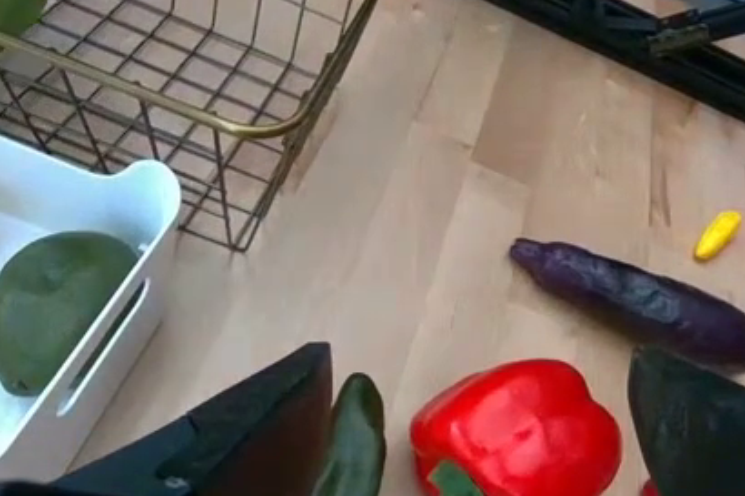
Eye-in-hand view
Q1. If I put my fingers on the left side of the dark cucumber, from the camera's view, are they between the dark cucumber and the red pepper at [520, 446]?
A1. no

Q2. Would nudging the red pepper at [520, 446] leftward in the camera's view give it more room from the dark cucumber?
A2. no

